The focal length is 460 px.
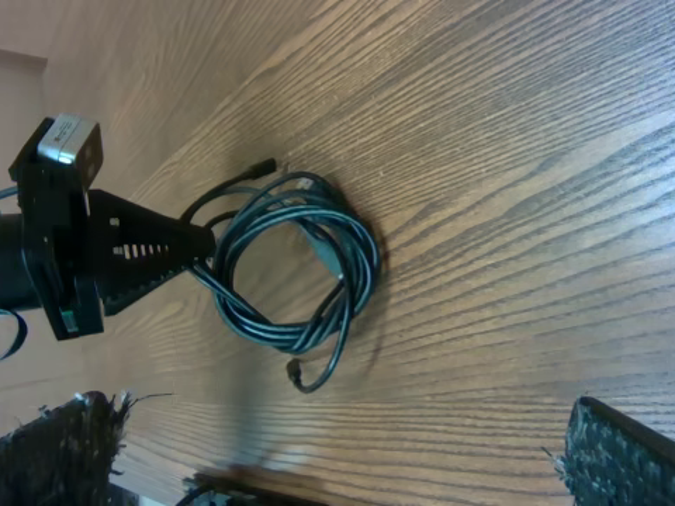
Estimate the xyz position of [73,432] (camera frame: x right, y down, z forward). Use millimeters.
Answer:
(-47, 32, 82)

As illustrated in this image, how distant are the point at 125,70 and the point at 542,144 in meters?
0.565

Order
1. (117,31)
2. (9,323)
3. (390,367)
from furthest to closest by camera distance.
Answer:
(9,323) > (117,31) > (390,367)

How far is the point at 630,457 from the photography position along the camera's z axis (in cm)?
7.2

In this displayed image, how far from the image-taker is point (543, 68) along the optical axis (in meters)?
0.219

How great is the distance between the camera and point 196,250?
0.984 ft

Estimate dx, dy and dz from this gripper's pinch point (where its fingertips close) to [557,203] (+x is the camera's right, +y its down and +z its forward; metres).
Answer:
(0.106, -0.059, 0.125)

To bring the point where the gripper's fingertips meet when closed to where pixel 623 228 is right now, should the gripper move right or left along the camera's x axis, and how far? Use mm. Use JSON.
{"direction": "right", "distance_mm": 127}

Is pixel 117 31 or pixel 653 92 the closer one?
pixel 653 92

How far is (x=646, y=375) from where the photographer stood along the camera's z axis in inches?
7.86

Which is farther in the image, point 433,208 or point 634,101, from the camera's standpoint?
point 433,208

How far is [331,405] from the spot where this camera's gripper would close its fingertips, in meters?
0.279

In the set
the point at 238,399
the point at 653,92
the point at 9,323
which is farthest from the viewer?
the point at 9,323

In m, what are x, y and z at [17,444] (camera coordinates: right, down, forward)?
(-0.049, 0.030, 0.071)

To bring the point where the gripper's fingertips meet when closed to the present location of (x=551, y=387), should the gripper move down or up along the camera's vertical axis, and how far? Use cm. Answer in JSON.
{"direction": "down", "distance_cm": 3.5}

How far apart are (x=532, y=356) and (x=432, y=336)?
0.207ft

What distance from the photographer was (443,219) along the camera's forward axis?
26.9 centimetres

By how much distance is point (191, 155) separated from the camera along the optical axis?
1.599 feet

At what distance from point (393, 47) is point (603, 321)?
0.199 m

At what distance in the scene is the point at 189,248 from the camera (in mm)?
298

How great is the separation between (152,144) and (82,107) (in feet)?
0.943

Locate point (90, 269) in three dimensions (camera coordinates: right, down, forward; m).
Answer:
(-0.136, 0.009, 0.254)

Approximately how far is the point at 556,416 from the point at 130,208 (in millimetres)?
272

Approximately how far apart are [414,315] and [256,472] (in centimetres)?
27.4

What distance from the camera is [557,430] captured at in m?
0.231

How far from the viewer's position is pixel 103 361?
794 mm

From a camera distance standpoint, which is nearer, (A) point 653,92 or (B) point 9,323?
(A) point 653,92
